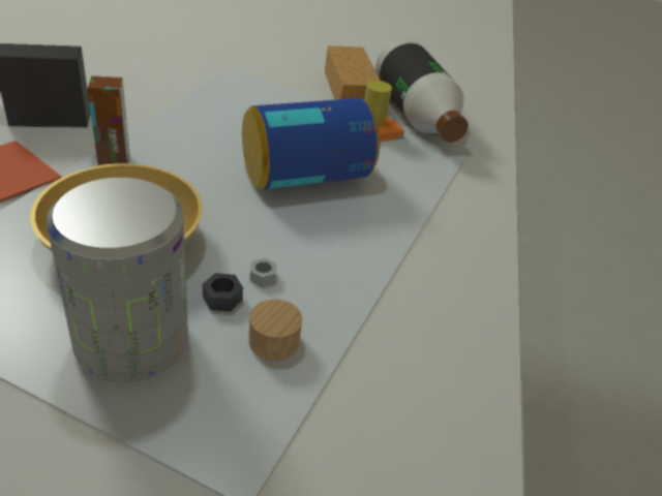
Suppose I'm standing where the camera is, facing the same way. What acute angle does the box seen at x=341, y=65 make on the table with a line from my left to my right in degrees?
80
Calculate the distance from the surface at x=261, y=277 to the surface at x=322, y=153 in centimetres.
13.5
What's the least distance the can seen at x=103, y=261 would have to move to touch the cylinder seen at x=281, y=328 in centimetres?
4.1
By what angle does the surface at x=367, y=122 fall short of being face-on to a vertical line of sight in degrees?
37
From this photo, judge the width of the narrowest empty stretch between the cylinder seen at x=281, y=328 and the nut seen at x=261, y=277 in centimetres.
3.7
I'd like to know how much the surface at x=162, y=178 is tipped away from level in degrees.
68
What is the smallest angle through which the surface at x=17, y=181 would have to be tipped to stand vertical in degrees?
90
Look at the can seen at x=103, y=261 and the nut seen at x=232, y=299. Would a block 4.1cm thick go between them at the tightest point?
No.
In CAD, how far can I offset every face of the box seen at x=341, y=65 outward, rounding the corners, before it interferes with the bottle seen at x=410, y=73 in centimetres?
0.6
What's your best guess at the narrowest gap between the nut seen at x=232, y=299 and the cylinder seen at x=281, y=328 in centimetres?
2.3
